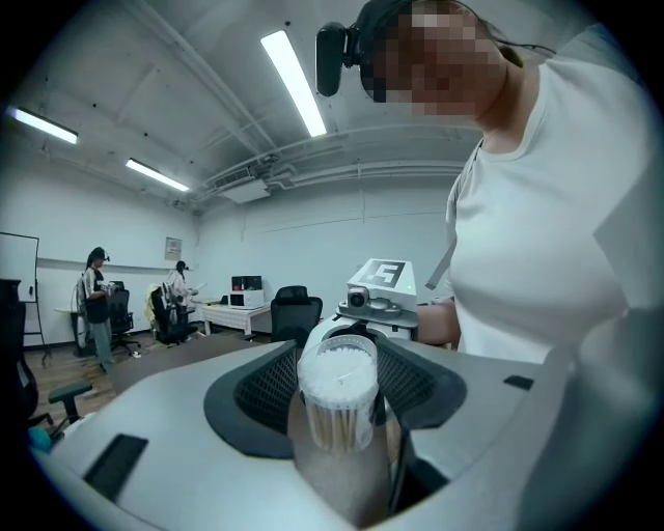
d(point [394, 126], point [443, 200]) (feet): 5.2
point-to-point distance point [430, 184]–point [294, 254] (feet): 9.6
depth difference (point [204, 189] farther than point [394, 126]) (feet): 4.2
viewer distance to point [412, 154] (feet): 8.2
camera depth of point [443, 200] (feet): 7.9
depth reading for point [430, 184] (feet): 8.1
